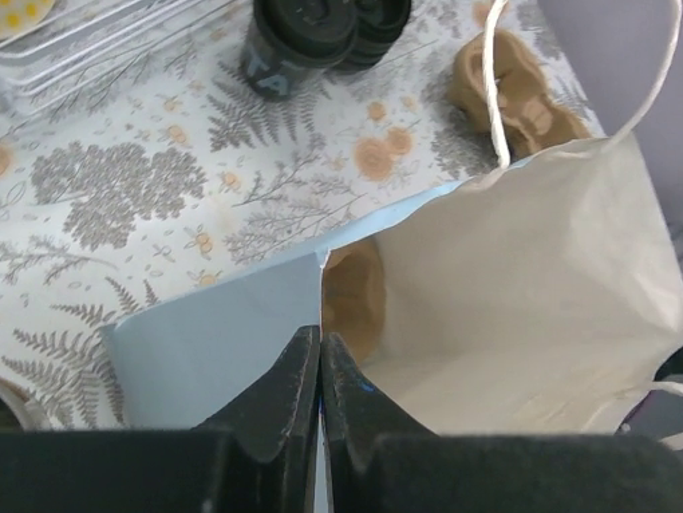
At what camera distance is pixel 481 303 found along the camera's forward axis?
35.9 centimetres

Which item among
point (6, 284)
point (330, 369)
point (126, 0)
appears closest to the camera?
point (330, 369)

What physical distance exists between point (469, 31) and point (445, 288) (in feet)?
1.33

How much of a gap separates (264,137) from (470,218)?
0.23m

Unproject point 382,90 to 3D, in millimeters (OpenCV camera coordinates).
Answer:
(43, -175, 563)

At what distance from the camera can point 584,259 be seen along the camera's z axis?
298mm

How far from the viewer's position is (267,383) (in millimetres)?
98

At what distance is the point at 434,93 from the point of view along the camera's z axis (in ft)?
1.96

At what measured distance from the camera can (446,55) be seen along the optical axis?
62.0 cm

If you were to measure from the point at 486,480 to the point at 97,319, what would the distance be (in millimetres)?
401

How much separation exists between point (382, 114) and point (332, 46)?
0.489ft

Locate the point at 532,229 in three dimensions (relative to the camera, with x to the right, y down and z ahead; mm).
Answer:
(114, -16, 318)

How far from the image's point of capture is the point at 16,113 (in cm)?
39.3

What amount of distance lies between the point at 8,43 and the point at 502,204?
37.6 centimetres

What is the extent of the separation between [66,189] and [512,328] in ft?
1.12

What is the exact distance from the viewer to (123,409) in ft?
1.23

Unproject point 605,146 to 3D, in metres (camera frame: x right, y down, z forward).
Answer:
(0.138, -0.057, 0.279)

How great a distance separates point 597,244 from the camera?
0.29m

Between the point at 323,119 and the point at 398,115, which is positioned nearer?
the point at 323,119

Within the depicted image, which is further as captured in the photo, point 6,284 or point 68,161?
point 68,161

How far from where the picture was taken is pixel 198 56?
474 mm

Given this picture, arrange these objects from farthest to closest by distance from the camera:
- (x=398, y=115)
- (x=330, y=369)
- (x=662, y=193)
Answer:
(x=662, y=193)
(x=398, y=115)
(x=330, y=369)

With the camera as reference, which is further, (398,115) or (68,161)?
(398,115)
